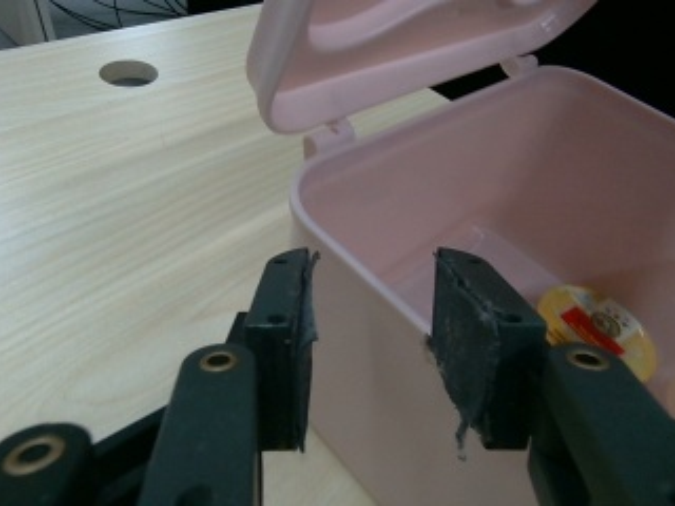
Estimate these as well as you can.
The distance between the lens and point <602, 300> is 29.7 cm.
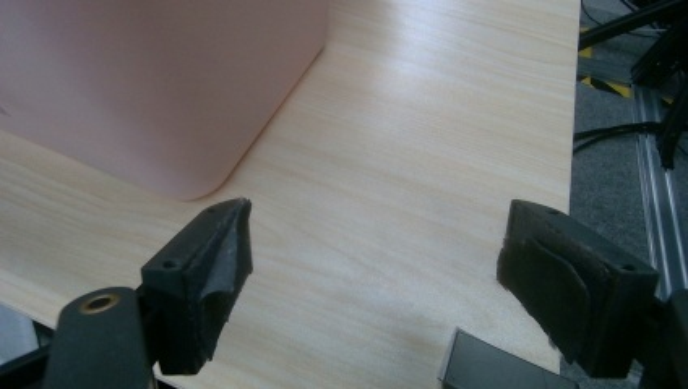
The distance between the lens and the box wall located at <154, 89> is 11.4 cm.
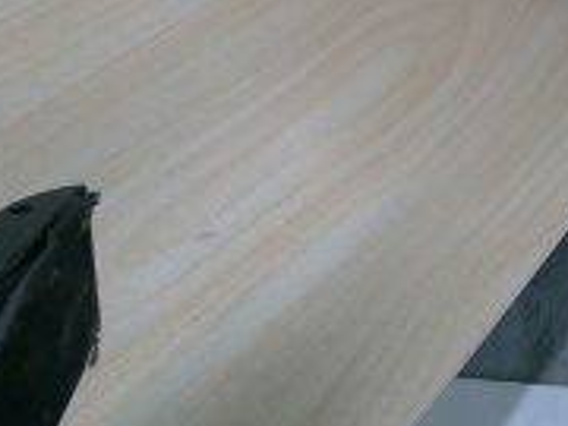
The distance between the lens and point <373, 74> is 18.1 cm.
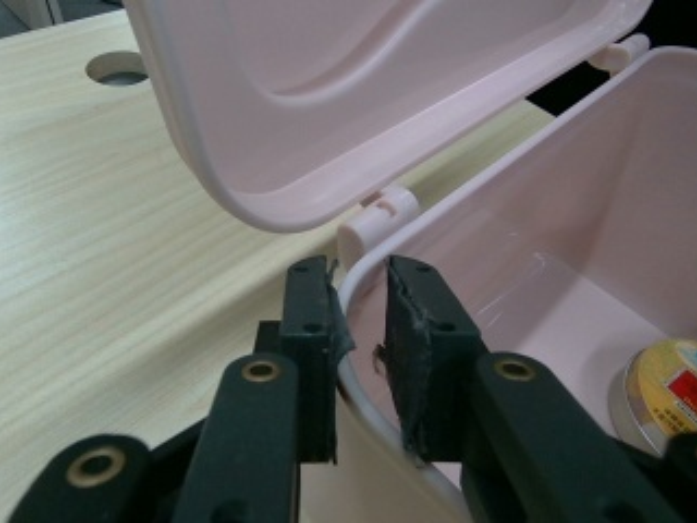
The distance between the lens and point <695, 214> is 23.2 cm.
